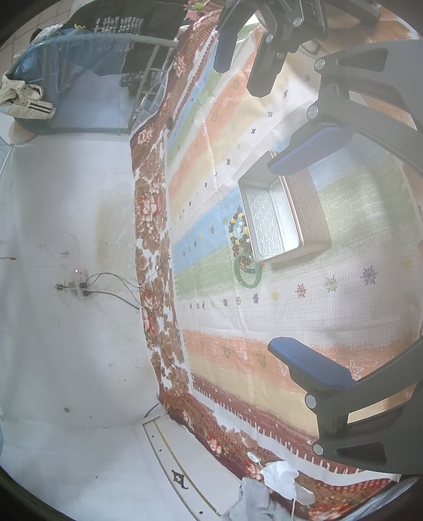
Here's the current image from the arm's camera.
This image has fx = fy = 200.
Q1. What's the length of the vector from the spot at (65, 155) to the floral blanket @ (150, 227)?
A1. 96.2 centimeters

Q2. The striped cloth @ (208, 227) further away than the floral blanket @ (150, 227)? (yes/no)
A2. no

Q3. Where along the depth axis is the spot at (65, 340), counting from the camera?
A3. 87.5 centimeters

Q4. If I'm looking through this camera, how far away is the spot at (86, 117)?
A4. 106.9 centimeters

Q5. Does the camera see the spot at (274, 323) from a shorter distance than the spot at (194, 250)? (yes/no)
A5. yes

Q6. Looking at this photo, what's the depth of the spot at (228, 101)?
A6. 42.6 centimeters

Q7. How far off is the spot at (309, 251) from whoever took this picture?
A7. 24.4 centimeters

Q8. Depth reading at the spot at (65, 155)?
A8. 103.0 centimeters

